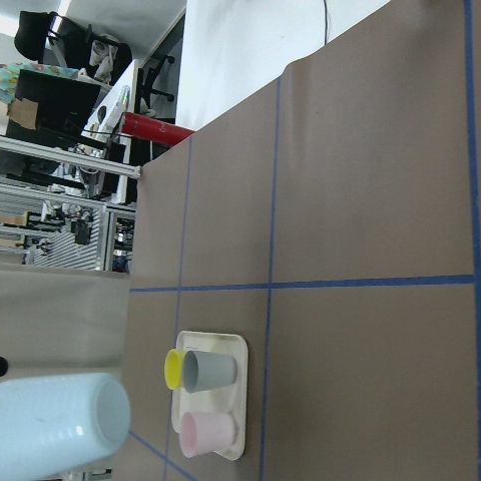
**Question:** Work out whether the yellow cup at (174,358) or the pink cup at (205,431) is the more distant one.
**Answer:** The yellow cup is further.

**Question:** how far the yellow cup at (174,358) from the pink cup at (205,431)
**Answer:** 176 mm or so.

